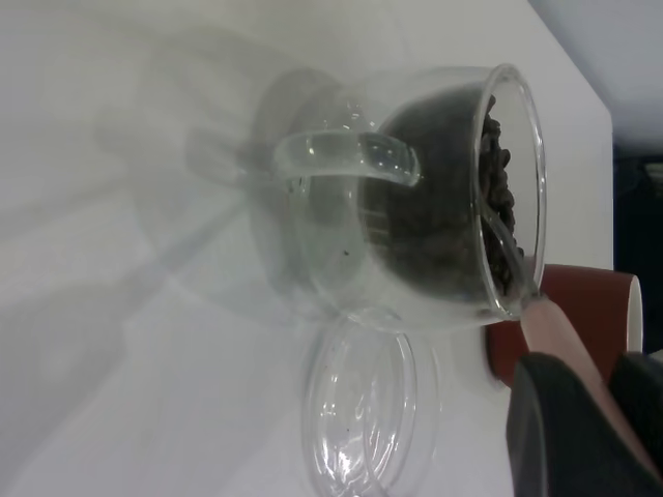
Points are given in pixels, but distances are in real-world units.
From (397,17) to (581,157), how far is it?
484 mm

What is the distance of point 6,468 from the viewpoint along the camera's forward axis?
0.156 metres

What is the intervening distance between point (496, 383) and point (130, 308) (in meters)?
0.335

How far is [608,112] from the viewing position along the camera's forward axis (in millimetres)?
925

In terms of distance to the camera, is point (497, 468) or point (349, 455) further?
point (497, 468)

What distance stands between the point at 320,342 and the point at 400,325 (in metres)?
0.074

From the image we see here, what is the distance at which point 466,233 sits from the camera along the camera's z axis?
0.665 ft

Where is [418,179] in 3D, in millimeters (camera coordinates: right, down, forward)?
(26, -25, 208)

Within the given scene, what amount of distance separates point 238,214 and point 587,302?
0.857 feet

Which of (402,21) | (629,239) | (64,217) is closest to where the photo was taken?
(64,217)

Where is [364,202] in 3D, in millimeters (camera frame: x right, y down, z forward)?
(9, -20, 233)

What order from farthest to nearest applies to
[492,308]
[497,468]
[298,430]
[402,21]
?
[497,468]
[402,21]
[298,430]
[492,308]

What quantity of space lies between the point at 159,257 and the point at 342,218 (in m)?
0.102

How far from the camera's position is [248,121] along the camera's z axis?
237 millimetres

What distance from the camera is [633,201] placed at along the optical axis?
49.25 inches

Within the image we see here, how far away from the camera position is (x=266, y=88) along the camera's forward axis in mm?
248

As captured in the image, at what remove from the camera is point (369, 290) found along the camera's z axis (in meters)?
0.308

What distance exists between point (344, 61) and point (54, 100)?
6.22 inches

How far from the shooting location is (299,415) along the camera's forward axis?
26.0 cm

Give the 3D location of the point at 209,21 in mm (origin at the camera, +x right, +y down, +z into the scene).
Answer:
(-45, -82, 222)

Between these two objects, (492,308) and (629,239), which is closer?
(492,308)

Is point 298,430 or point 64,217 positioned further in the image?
point 298,430

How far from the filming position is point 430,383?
36.8 cm
